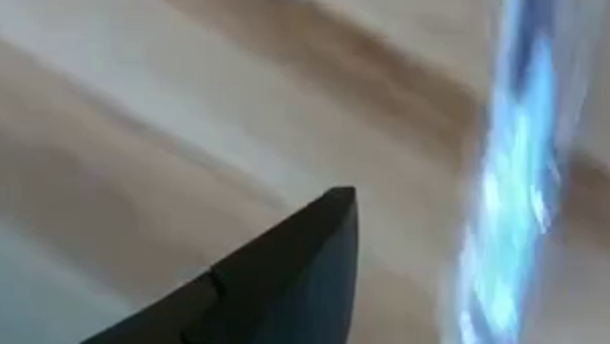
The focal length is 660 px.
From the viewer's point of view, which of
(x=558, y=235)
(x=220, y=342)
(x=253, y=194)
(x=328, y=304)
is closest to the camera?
(x=220, y=342)

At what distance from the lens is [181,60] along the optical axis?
14.7cm

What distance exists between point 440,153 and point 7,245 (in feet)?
0.359

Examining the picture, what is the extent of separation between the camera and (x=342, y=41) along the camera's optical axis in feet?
0.439

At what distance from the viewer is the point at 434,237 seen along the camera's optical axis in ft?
0.458

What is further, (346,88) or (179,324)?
(346,88)

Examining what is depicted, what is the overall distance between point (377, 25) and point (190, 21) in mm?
40

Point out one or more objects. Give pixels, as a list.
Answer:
- clear-wrapped toothbrush (515,133)

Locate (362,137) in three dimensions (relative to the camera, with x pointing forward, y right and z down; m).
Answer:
(0.139, 0.012, -0.007)

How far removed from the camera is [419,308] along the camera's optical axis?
14.6 centimetres

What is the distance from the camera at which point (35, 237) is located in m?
0.174

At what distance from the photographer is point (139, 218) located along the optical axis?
16.3 cm

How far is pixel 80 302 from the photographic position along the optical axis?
6.92 inches

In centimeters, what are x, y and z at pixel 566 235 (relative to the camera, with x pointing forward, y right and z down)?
(12.9, 5.3, 1.3)

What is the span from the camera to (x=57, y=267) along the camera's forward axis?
17.5 cm

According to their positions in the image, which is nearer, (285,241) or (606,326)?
(285,241)

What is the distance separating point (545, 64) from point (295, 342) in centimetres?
7.6

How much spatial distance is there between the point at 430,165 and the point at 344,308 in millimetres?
48
